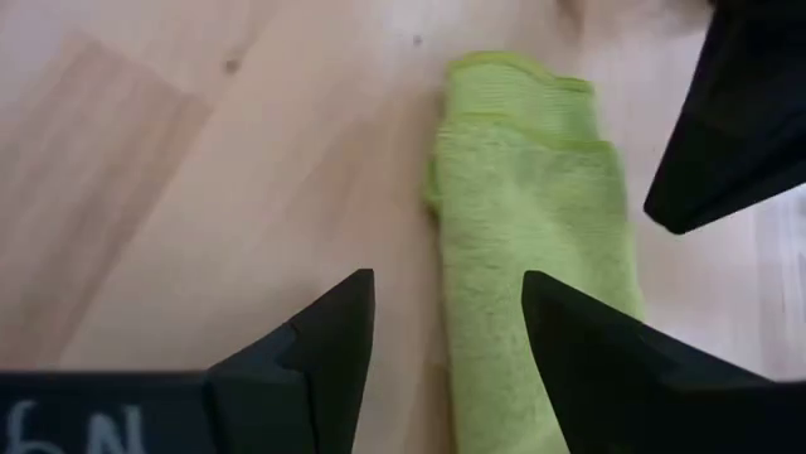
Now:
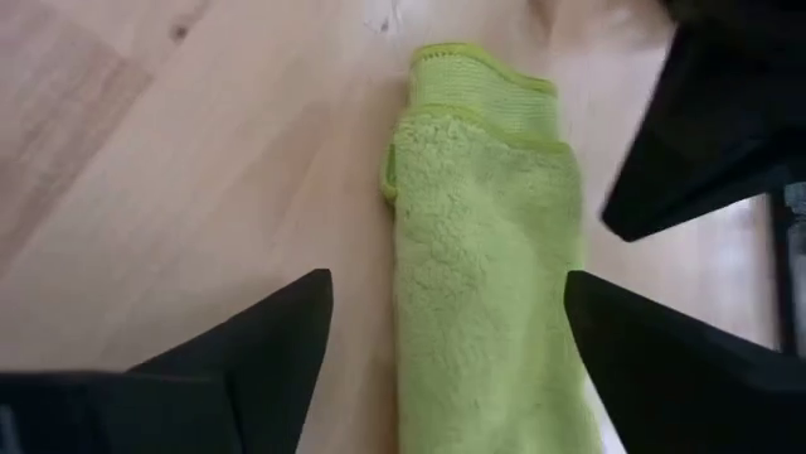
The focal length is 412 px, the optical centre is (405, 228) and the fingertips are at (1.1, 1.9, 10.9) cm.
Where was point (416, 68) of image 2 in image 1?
[451, 79]
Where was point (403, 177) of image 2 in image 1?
[446, 185]
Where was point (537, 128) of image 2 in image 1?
[575, 127]
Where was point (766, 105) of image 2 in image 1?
out of view
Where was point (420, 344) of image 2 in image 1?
[472, 349]
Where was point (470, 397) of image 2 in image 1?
[526, 401]
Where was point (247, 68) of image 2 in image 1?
[293, 92]
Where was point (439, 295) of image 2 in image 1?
[489, 299]
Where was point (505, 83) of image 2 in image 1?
[541, 86]
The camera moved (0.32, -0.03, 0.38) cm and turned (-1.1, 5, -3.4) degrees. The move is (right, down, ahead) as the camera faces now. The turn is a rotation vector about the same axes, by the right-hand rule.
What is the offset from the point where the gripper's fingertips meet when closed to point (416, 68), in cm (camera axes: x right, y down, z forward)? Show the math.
Match in image 1: (451, 79)
Lens distortion: small
Corrected for the turn = (451, 79) rotated by (1.1, -5, 3.4) degrees = (424, 73)
Shift in x = 424 - 416 = 8 px, too small to triangulate
Estimated depth ≈ 14.9 cm
Right of the camera = (x - centre x) · depth / focal length = (416 - 405) · 14.9 / 412 = 0.4 cm
Down from the camera = (y - centre y) · depth / focal length = (68 - 228) · 14.9 / 412 = -5.8 cm
Offset = (right, down, depth) - fingertips = (0.4, -5.8, 14.9) - (1.1, 1.9, 10.9) = (-0.7, -7.7, 4.0) cm
Would the fingertips close on that exact spot? no
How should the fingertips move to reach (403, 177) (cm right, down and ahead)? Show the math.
Match in image 1: (446, 185)
Lens distortion: small
Corrected for the turn = (446, 185) rotated by (1.1, -5, 3.4) degrees = (413, 179)
Shift in x = 413 - 403 = 10 px
Pixels from centre = 413 - 405 = 8 px
Depth = (focal length · move right - pixels from centre · move ahead) / shift = (412 · 0.32 - 8 · 0.38) / 10 = (131.84 - 3.04) / 10 = 128.8 / 10 = 12.9 cm
Right of the camera = (x - centre x) · depth / focal length = (403 - 405) · 12.9 / 412 = -0.1 cm
Down from the camera = (y - centre y) · depth / focal length = (177 - 228) · 12.9 / 412 = -1.6 cm
Offset = (right, down, depth) - fingertips = (-0.1, -1.6, 12.9) - (1.1, 1.9, 10.9) = (-1.2, -3.5, 2.0) cm
Would the fingertips close on that exact spot? no
